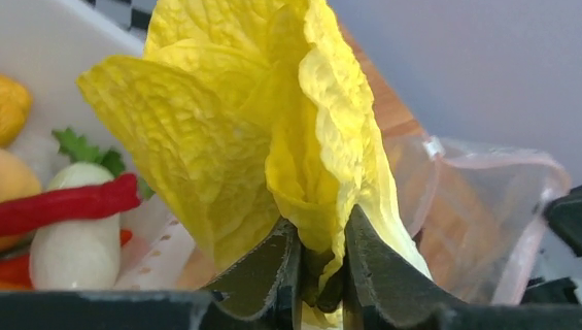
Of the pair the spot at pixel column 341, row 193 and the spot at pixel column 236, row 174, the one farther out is the spot at pixel column 236, row 174.
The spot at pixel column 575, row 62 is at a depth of 0.66 m.
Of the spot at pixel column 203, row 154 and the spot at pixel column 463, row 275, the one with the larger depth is the spot at pixel column 463, row 275.
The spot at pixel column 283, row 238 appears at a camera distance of 0.11 m.
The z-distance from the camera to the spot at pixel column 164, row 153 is 0.13 m.
